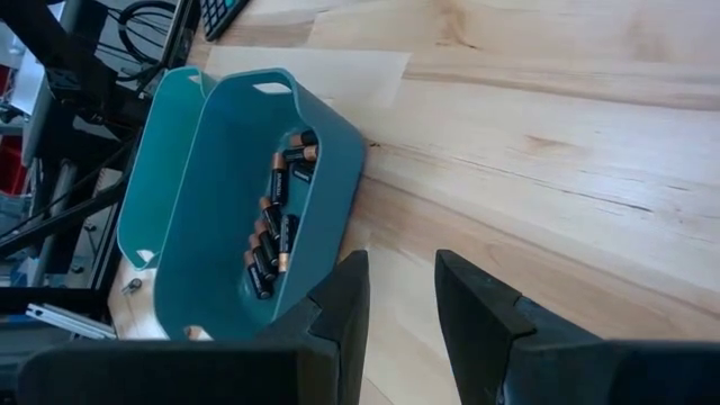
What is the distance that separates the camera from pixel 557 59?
193 millimetres

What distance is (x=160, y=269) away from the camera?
0.31 meters

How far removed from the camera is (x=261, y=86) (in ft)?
0.93

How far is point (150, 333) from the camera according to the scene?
504 millimetres

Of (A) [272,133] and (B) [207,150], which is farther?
(A) [272,133]

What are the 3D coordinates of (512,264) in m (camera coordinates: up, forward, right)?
(-0.030, 0.188, 0.076)

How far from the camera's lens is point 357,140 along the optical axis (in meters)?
0.27

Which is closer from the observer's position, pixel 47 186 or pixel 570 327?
pixel 570 327

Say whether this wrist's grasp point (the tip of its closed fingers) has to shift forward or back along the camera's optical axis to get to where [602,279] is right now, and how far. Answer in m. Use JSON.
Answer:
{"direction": "forward", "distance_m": 0.050}

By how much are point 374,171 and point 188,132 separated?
29.8 centimetres

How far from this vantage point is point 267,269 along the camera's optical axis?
314 millimetres

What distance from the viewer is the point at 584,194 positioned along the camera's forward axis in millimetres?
171

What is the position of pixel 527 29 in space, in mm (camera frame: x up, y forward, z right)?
(101, 209, 93)

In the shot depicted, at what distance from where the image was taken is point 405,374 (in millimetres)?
218

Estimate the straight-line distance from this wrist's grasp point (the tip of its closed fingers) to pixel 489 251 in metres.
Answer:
0.10

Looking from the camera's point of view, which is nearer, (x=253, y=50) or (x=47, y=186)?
(x=253, y=50)

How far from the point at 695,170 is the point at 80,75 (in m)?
0.68

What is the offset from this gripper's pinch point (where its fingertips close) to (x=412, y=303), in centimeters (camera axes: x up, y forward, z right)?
(-4.1, 11.5, 1.9)

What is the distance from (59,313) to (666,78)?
2.682 feet

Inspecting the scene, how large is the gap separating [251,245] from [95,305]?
0.53 meters

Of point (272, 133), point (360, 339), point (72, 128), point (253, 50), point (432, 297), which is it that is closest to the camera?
point (360, 339)

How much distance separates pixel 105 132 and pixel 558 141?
1.11 metres

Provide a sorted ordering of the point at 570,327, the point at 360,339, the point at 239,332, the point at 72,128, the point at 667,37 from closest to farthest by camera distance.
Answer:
the point at 570,327 → the point at 360,339 → the point at 667,37 → the point at 239,332 → the point at 72,128

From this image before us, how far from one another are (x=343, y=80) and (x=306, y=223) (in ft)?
0.48

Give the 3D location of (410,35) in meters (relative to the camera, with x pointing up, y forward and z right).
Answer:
(0.128, 0.273, 0.034)

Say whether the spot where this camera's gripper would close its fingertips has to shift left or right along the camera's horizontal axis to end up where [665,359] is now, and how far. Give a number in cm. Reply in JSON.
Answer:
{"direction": "right", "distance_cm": 1.8}

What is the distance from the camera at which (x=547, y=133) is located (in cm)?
18.9
